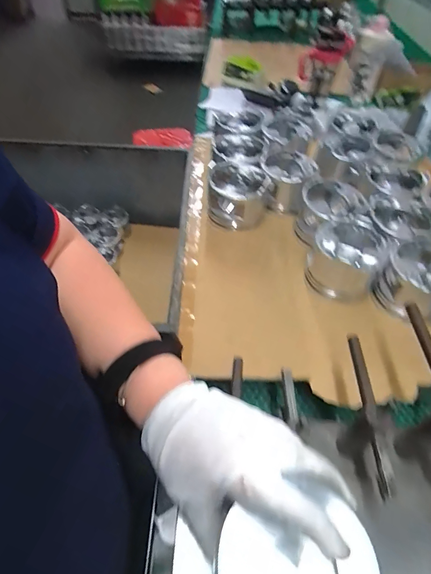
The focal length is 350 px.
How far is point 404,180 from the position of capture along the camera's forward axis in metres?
0.660

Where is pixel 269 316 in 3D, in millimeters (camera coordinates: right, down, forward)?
(85, 47, 548)

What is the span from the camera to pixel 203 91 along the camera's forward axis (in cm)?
143.5

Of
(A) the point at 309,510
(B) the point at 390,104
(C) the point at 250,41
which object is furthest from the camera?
(C) the point at 250,41

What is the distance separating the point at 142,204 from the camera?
1.348 meters

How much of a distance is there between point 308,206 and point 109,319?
395mm

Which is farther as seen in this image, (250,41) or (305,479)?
(250,41)

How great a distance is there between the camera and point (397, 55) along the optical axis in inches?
45.43

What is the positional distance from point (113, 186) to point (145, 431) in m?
1.211

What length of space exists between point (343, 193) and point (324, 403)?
0.369 meters

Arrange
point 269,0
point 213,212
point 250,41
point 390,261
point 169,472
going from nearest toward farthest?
point 169,472, point 390,261, point 213,212, point 250,41, point 269,0

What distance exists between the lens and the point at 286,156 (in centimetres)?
68.4

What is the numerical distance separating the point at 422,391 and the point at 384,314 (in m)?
0.112

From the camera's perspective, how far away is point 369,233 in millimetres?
548

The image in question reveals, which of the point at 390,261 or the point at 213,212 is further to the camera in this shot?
the point at 213,212

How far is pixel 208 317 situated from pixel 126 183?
3.071 ft

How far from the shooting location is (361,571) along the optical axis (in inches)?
8.64

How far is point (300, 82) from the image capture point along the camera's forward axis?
54.46 inches

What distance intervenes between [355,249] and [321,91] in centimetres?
105.3

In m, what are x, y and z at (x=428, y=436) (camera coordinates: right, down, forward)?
(0.199, 0.140, 0.327)

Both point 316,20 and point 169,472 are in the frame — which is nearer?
point 169,472

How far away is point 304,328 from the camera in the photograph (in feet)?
1.672

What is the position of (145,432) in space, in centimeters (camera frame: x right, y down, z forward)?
(-5.7, 11.9, 28.6)
